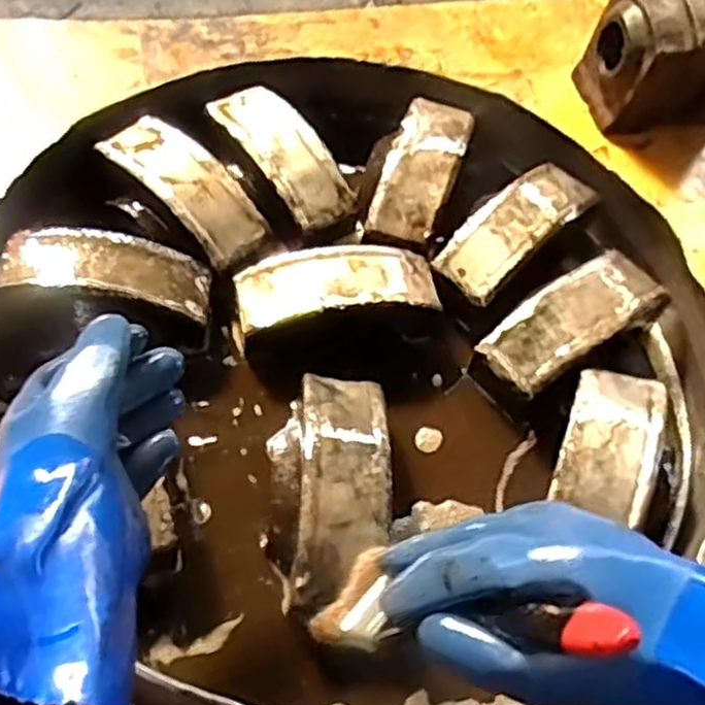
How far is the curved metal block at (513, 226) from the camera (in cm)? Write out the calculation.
Edges: (454, 286), (571, 176)
Physical span ~ 13.5 cm
Span in the image = sqrt((571 - 454)**2 + (286 - 176)**2) = 161 px
Focal length ~ 780 px
Depth = focal length * physical span / span in the image = 780 * 13.5 / 161 = 65.4 cm
